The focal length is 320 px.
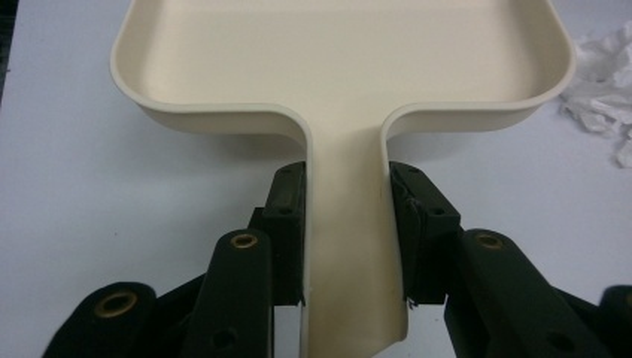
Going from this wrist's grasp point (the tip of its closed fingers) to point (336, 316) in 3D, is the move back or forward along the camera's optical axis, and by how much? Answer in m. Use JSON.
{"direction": "back", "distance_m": 0.027}

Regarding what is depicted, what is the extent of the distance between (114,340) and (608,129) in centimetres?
28.9

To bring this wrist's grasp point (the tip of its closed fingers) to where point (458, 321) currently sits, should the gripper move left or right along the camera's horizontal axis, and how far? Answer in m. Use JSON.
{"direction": "right", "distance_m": 0.020}

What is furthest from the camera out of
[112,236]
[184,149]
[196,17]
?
[184,149]

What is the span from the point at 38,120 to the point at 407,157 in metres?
0.234

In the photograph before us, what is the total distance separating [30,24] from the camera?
0.798 ft

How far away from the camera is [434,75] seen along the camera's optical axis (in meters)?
0.127

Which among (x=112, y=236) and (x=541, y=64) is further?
(x=112, y=236)

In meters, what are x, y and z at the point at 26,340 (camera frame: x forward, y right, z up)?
(0.146, -0.131, -0.073)

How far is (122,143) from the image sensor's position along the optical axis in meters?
0.197

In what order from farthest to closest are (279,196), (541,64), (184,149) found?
1. (184,149)
2. (541,64)
3. (279,196)

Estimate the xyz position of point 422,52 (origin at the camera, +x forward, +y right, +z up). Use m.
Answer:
(0.132, 0.044, 0.052)

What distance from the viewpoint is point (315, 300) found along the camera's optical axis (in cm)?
8.9

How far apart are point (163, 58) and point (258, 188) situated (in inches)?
3.23

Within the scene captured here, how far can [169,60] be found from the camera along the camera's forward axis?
0.132 meters

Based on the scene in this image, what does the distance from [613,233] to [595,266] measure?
26 mm

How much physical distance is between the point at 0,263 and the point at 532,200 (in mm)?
289

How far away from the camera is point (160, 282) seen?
160 millimetres

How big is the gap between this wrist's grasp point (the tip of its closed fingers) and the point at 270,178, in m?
0.084

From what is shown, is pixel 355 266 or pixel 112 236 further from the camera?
pixel 112 236

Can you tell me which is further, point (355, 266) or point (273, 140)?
point (273, 140)

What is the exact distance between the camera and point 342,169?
10.7 cm

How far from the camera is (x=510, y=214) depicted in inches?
7.30

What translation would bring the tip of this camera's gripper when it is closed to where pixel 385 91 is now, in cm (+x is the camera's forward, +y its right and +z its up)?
(1.0, 1.7, 4.1)

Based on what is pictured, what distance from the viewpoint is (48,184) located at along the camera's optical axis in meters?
0.183

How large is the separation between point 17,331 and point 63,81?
0.520 ft

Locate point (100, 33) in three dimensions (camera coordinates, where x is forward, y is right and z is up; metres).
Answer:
(0.242, -0.163, 0.110)
